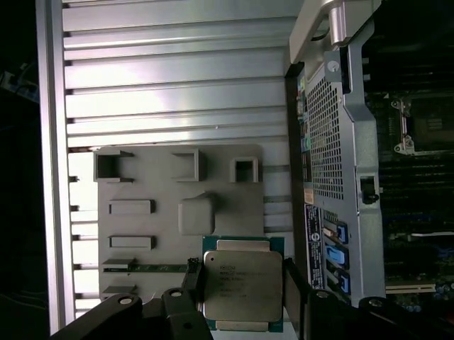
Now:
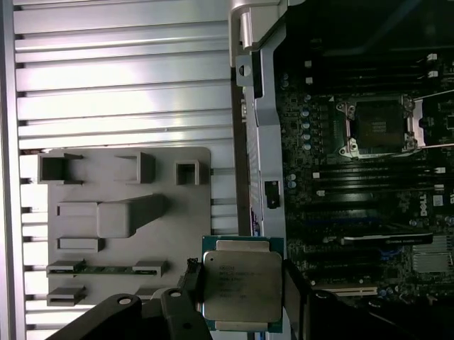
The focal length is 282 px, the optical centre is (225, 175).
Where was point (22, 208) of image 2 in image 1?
[70, 206]
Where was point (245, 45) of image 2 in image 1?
[334, 41]
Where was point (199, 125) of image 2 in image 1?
[251, 122]
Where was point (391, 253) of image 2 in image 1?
[449, 251]
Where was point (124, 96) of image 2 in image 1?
[174, 93]
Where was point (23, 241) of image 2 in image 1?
[72, 240]
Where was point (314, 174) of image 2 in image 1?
hidden
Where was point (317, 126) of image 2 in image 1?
hidden
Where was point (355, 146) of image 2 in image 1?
[411, 143]
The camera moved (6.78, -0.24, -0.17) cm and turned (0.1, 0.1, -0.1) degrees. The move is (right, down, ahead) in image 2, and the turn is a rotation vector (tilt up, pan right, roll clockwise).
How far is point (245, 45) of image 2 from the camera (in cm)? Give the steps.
Same point in image 1: (334, 41)
Lens distortion: small
Corrected for the turn = (334, 41) rotated by (-0.1, -0.1, 0.1) degrees = (334, 42)
Disparity in x = 334 - 245 = 89 px
Pixels from centre = 334 - 225 = 109 px
Depth = (focal length * move right - pixels from centre * move ahead) / disparity = (282 * 6.78 - 109 * (-0.17)) / 89 = (1911.96 - (-18.53)) / 89 = 1930.49 / 89 = 21.7 cm
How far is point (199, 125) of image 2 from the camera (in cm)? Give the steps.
Same point in image 1: (251, 122)
Lens distortion: small
Corrected for the turn = (251, 122) rotated by (-0.1, -0.1, 0.1) degrees = (251, 123)
Disparity in x = 251 - 199 = 52 px
Pixels from centre = 251 - 225 = 26 px
Depth = (focal length * move right - pixels from centre * move ahead) / disparity = (282 * 6.78 - 26 * (-0.17)) / 52 = (1911.96 - (-4.42)) / 52 = 1916.38 / 52 = 36.9 cm
